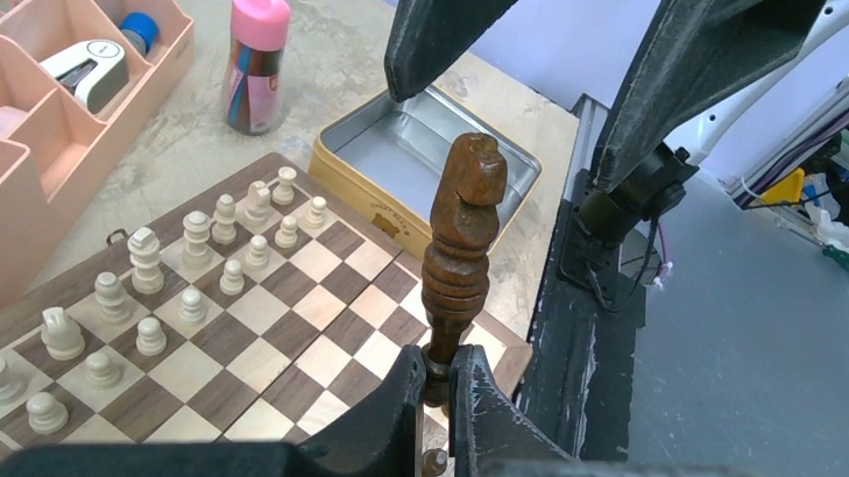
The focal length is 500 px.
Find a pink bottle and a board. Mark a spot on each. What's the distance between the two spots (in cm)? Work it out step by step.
Pink bottle: pixel (260, 77), depth ≈ 42.0 cm
Board: pixel (260, 372), depth ≈ 32.5 cm
Gap in the image plane ≈ 23.4 cm
Depth gap = 42.0 − 32.5 = 9.5 cm
Total distance = √(gap in the image plane² + depth gap²) = √(23.4² + 9.5²) = 25.3 cm
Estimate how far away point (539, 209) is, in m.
0.592
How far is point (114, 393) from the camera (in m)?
0.284
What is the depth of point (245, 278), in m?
0.358
